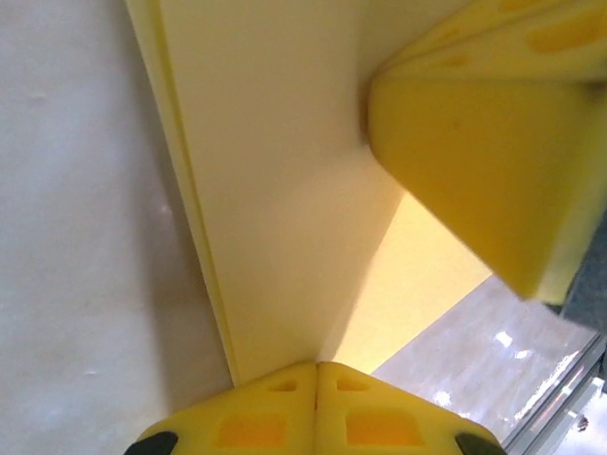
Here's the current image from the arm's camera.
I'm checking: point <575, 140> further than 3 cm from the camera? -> Yes.
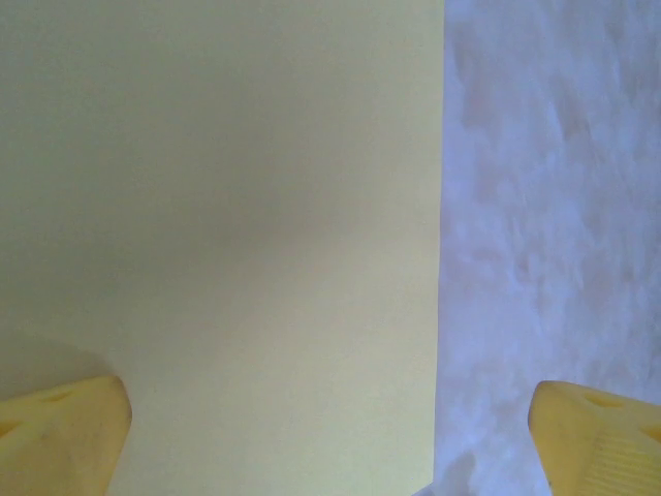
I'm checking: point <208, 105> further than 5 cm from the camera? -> Yes.
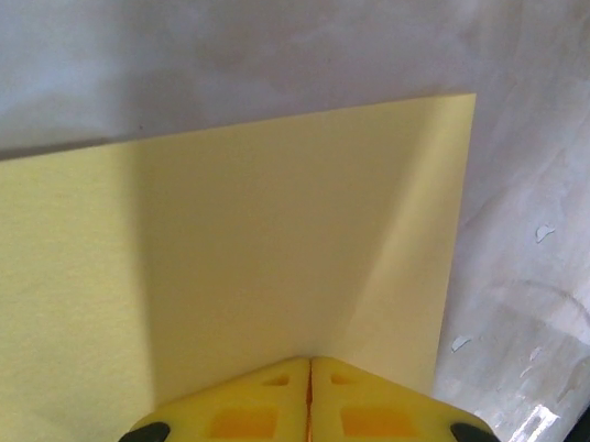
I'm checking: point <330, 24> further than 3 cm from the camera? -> Yes.
